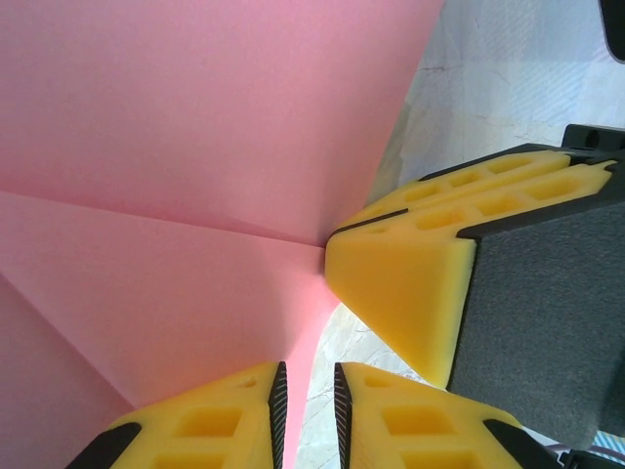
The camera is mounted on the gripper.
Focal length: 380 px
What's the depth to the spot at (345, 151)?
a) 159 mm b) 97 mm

b

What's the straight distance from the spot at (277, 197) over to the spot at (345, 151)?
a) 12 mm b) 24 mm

b

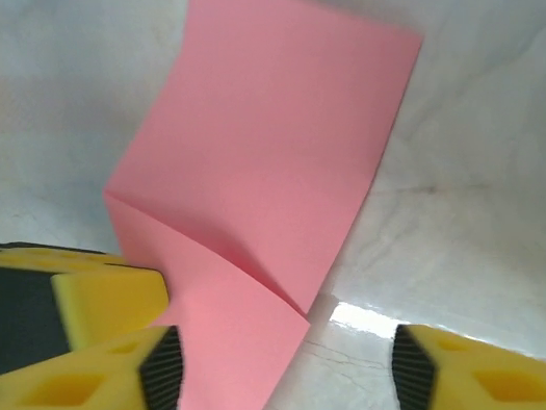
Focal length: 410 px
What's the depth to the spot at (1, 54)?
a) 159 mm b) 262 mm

b

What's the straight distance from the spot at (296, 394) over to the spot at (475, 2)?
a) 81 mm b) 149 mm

b

